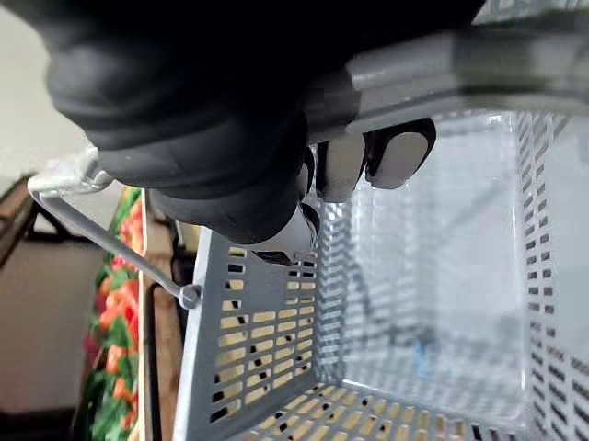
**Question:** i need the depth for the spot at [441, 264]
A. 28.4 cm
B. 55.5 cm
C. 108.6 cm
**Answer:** A. 28.4 cm

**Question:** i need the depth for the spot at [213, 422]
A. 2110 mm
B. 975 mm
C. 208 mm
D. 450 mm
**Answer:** C. 208 mm

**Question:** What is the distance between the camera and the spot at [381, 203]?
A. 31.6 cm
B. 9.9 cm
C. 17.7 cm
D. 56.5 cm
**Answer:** A. 31.6 cm

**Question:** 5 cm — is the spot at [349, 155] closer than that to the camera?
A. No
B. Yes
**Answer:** A. No

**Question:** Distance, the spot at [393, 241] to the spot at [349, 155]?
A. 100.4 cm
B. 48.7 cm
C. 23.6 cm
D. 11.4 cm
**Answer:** C. 23.6 cm

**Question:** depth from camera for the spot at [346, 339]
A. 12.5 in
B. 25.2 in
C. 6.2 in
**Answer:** A. 12.5 in

